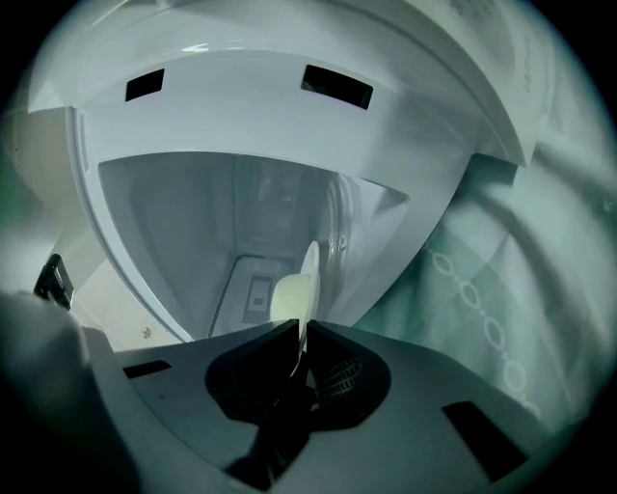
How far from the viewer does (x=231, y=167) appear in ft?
0.772

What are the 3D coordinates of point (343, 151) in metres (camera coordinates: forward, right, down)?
(0.049, 0.015, -0.037)

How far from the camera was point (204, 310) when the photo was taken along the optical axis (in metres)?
0.224

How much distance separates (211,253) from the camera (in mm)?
265

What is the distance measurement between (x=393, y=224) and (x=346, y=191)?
7.5 cm

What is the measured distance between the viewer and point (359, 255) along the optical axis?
0.109 metres

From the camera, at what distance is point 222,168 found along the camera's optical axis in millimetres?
212

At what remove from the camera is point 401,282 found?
0.370ft

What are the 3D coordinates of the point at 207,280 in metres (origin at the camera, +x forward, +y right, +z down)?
(0.253, -0.193, 0.065)

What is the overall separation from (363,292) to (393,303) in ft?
0.118

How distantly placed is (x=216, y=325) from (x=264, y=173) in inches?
12.31

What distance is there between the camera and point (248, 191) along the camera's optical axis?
0.949 feet

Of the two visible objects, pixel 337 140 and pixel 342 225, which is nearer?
pixel 337 140

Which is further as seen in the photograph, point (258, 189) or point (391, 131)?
point (258, 189)

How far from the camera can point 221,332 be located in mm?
224

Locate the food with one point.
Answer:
(287, 295)

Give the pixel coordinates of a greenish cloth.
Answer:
[483, 289]

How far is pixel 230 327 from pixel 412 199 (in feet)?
1.071

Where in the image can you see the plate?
(311, 266)

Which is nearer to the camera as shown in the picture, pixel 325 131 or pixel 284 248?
pixel 325 131
